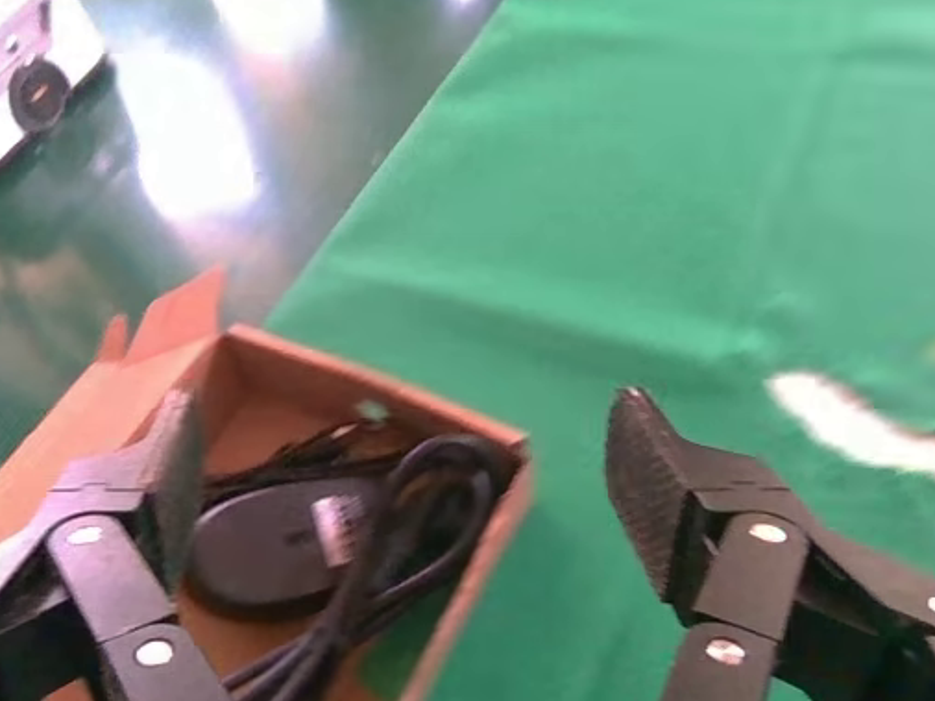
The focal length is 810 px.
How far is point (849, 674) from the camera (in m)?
0.105
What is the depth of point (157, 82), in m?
2.035
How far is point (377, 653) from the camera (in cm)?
36.0
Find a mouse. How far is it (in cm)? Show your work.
Position in the image: (270, 539)
Edge pixels: (278, 485), (292, 613)
Span in the image = √((292 − 278)² + (613 − 485)²) = 129 px
Actual span ≈ 6.4 cm
Distance = focal length × actual span ÷ span in the image = 810 × 6.4 ÷ 129 = 40.2 cm
